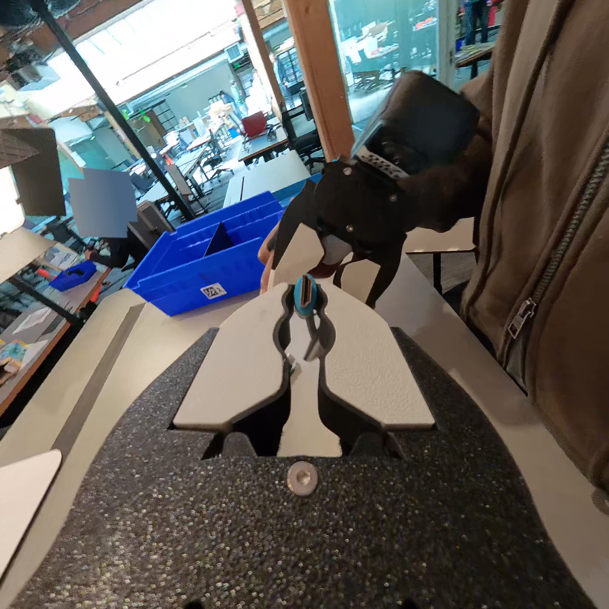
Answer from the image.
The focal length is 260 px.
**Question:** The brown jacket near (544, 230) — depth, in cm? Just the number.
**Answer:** 19.2

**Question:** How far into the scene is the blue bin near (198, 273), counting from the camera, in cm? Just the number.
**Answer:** 45.2

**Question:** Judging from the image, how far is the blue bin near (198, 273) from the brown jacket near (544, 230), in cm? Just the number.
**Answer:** 45.1

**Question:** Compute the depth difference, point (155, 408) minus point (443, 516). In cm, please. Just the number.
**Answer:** 2.2

